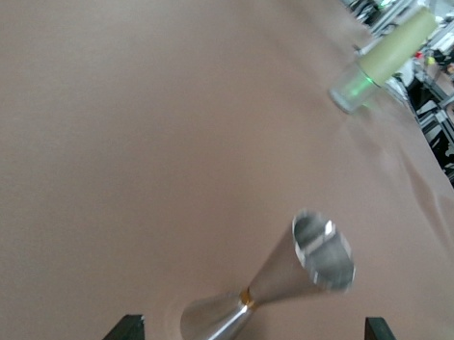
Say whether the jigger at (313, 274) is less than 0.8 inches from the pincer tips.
no
